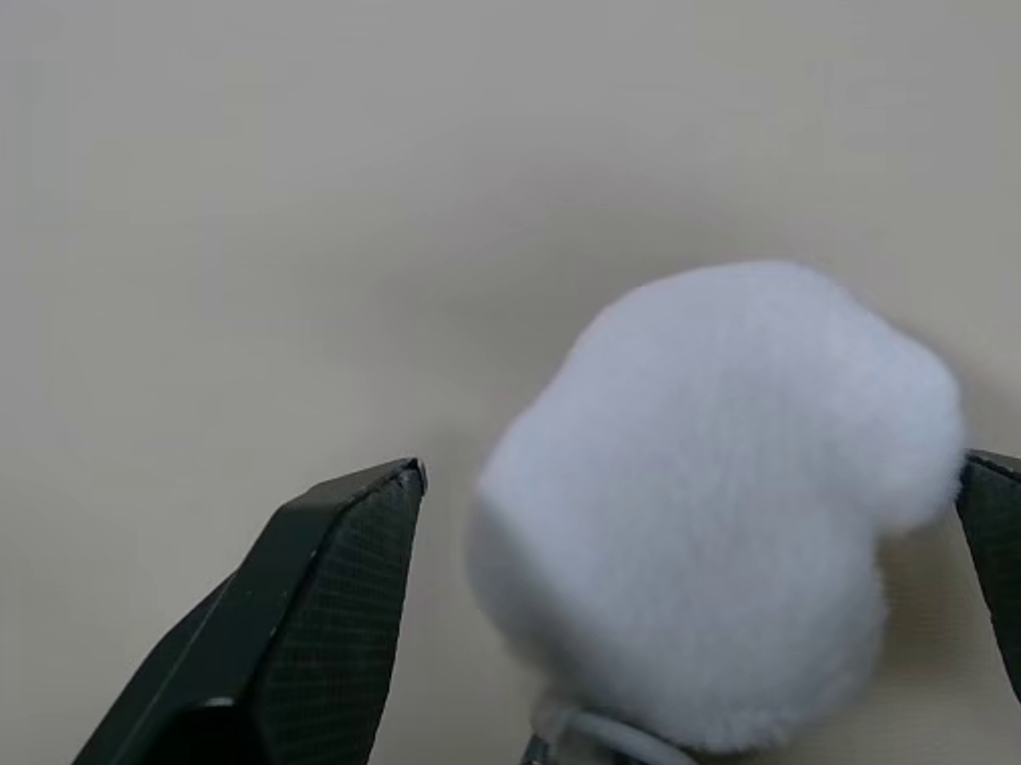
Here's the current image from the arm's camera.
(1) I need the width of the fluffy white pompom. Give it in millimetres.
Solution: 46
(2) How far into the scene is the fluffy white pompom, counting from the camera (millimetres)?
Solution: 95
